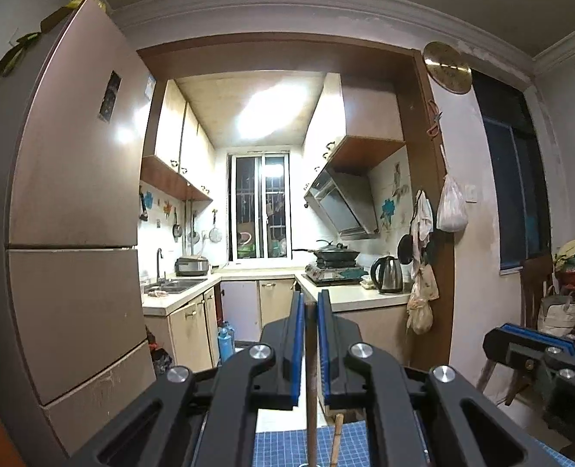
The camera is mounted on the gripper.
[request] What depth would a depth sensor at the camera report for the point at x=250, y=117?
(A) 247 centimeters
(B) 366 centimeters
[reply] A
[request] Would you say the point at x=271, y=261 sits under 800 centimeters away from the camera?
(A) Yes
(B) No
[reply] A
[request] Please compute the straight-line distance between the point at x=375, y=131 and the point at x=313, y=145.
(A) 60 centimeters
(B) 109 centimeters
[reply] B
[request] I want to know how far the point at x=327, y=222 is from the camera.
(A) 71 centimeters
(B) 310 centimeters
(C) 148 centimeters
(D) 34 centimeters
[reply] B
[request] Relative to the camera, is the point at x=312, y=79 farther off than the point at x=313, y=145?
(A) No
(B) Yes
[reply] A
[request] From the point at x=327, y=222, how far is the point at x=298, y=200?
(A) 48 centimeters
(B) 76 centimeters
[reply] A
